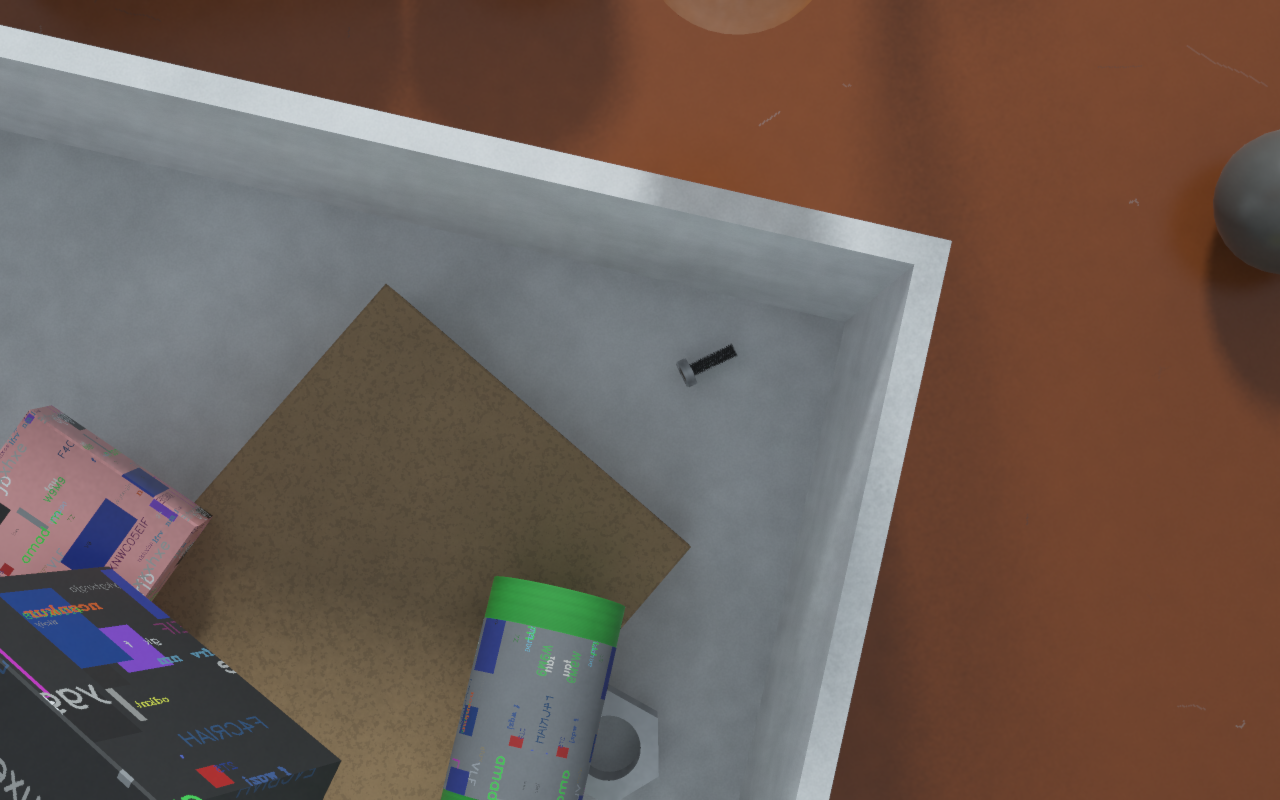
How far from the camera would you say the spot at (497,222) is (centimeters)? 60.5 centimeters.
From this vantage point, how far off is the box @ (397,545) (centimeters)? 61.1 centimeters or so.
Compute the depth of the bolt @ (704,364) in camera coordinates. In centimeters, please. I'd estimate 65.1 centimeters.
